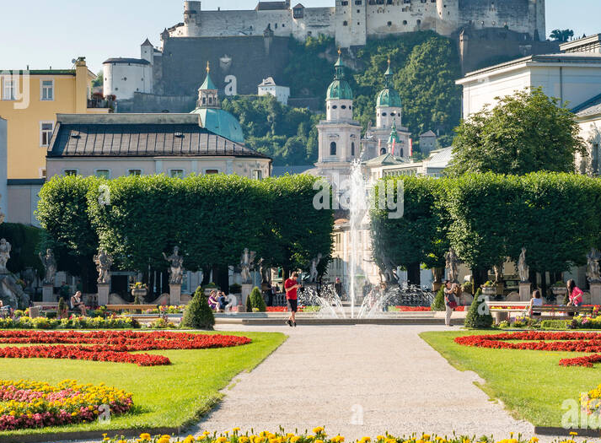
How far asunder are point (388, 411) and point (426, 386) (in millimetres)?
3046

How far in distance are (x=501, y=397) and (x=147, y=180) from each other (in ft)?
149

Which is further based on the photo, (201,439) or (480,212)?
(480,212)

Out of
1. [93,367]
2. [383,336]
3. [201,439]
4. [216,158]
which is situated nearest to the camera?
[201,439]

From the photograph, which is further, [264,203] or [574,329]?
[264,203]

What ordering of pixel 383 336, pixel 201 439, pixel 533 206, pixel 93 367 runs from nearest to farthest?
pixel 201 439 < pixel 93 367 < pixel 383 336 < pixel 533 206

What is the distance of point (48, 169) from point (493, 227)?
31515 millimetres

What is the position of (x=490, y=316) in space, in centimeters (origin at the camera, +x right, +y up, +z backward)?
(566, -282, -3568)

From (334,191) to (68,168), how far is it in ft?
66.6

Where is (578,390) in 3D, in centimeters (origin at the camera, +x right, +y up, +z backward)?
(424, -257, -1815)

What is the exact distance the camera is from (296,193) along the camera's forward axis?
62759mm

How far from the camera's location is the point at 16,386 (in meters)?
18.1

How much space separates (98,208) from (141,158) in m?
17.5

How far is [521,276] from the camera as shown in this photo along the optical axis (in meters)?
58.3

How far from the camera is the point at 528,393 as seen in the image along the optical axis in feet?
57.9

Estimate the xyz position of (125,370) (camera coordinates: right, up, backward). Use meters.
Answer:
(-3.22, -2.74, -22.26)

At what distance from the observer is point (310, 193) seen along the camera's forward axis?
62.6 m

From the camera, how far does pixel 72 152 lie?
77969 mm

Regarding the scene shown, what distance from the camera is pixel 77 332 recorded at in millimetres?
33268

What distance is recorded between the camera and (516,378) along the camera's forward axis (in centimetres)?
1999

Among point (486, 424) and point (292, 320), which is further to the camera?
point (292, 320)

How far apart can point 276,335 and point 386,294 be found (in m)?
25.0

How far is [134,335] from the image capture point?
104 ft
